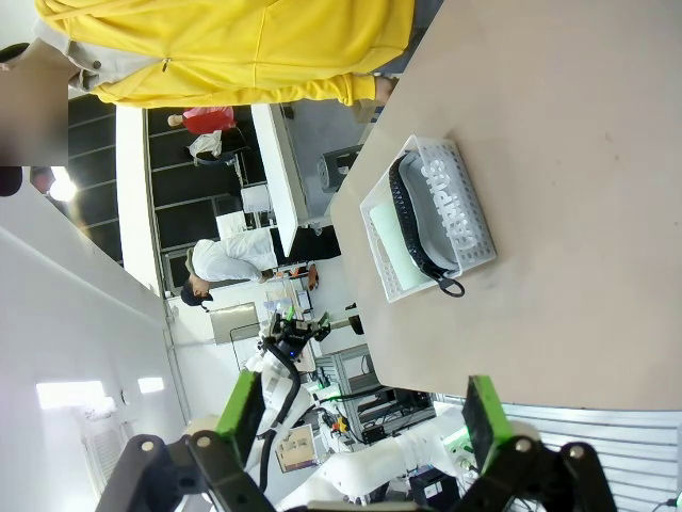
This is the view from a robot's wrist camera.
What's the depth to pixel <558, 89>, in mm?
Around 346 millimetres.
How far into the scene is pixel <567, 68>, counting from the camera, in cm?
Around 32.2 centimetres.
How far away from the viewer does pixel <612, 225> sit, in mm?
Around 322 millimetres.
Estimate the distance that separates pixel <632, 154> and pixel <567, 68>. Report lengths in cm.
Around 11.6 centimetres.
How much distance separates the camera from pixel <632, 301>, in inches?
Around 12.3 inches.
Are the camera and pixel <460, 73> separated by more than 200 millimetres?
Yep.
